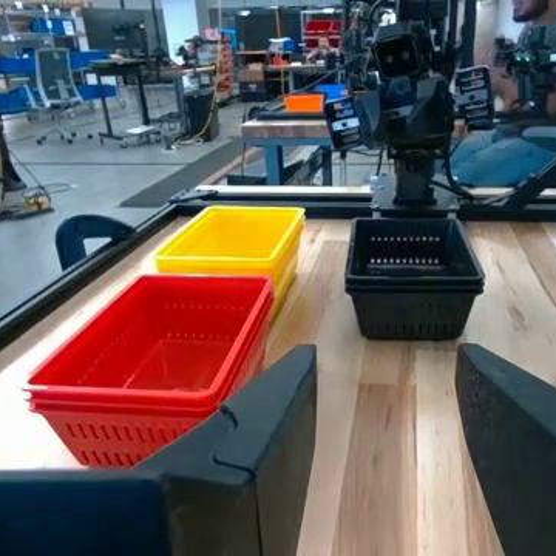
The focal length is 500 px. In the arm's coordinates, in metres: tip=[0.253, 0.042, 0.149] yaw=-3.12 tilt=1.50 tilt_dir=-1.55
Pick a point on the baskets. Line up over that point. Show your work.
Baskets: at (161, 348)
Spot straight below the gripper: below the image
Error right in the image ≈ -0.167 m
Error up in the image ≈ 0.258 m
Image right, in the arm's axes = (cos(yaw), sin(yaw)) = (cos(-3.12), sin(-3.12)) = (-1.000, -0.022)
Image up, in the arm's axes = (-sin(yaw), cos(yaw)) = (0.022, -1.000)
Move = error right * image right + error up * image up = -0.167 * (-1.000, -0.022) + 0.258 * (0.022, -1.000) = (0.173, -0.254) m
Target = tip + move = (0.253, 0.042) + (0.173, -0.254) = (0.426, -0.212) m
Length of the move = sqrt(0.173^2 + (-0.254)^2) = 0.307 m
Lined up before the move (within 0.02 m)? 0.307 >= 0.02, so no
